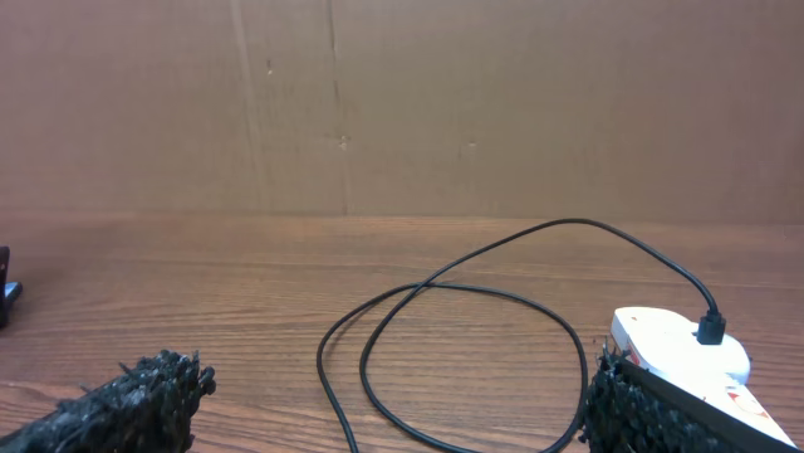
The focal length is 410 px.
Estimate the straight-line distance from the gripper tips to the black plug at (712, 321).
A) 86.8 cm
B) 28.0 cm
C) 152.8 cm
D) 49.3 cm
B) 28.0 cm
